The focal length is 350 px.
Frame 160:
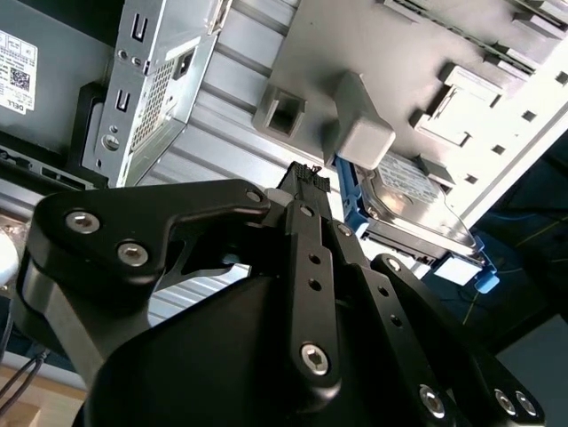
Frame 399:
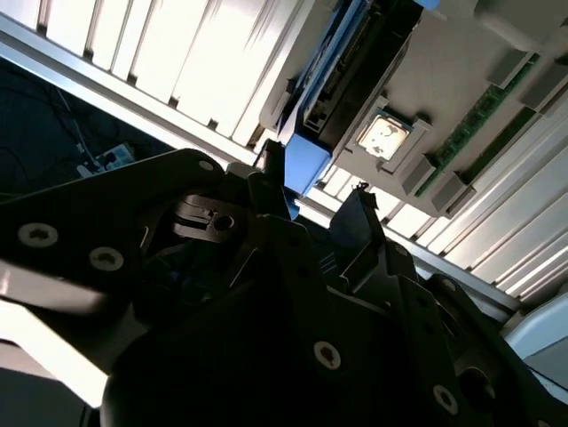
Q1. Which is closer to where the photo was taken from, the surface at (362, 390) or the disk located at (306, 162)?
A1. The surface at (362, 390).

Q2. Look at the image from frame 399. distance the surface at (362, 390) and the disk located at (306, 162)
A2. 114 millimeters.

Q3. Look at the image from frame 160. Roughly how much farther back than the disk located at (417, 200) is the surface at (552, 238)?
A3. 1071 millimeters.

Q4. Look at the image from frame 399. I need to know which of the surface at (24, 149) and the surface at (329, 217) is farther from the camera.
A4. The surface at (24, 149).

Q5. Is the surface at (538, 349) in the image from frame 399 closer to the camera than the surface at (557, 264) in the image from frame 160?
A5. Yes.

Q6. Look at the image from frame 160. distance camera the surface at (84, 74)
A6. 188 millimeters.

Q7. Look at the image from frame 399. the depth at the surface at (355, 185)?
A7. 348 millimeters.

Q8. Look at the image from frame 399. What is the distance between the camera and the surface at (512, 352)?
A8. 98 millimeters.

